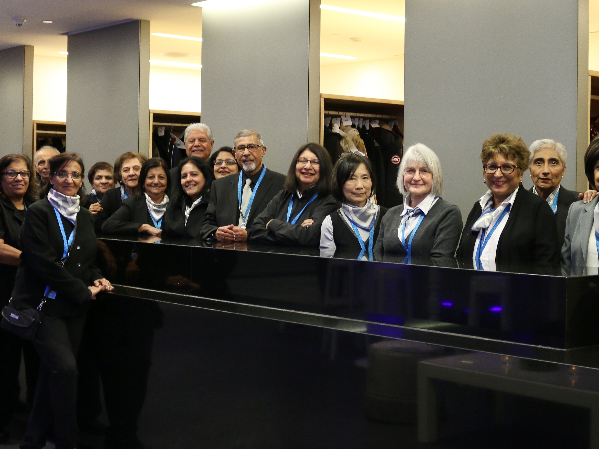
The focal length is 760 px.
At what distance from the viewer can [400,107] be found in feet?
25.1

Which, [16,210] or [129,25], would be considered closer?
[16,210]

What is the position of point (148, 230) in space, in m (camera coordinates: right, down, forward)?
(-0.94, 0.04, 4.74)

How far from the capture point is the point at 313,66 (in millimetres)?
6386

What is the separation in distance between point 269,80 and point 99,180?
1.72m

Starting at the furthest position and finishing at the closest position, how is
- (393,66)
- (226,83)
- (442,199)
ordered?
1. (393,66)
2. (226,83)
3. (442,199)

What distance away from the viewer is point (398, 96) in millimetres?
10406

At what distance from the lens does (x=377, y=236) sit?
365cm

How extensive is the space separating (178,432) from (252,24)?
4380 millimetres

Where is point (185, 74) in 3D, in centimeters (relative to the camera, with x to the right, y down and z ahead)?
(-184, -243, 1229)

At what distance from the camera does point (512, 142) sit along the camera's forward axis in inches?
125

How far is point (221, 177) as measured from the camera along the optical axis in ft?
16.1

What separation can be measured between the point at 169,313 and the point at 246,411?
0.66 metres

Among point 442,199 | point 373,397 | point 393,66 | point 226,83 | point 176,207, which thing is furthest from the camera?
point 393,66

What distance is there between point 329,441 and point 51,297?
156 cm

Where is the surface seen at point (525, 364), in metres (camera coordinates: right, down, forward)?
(0.66, 0.41, 2.20)

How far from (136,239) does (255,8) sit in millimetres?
3318

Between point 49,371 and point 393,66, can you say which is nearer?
point 49,371

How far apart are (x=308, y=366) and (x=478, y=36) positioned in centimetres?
318

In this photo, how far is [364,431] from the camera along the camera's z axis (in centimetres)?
260

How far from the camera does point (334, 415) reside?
2724mm

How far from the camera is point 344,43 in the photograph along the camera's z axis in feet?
29.9

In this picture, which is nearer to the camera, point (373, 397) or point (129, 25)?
point (373, 397)
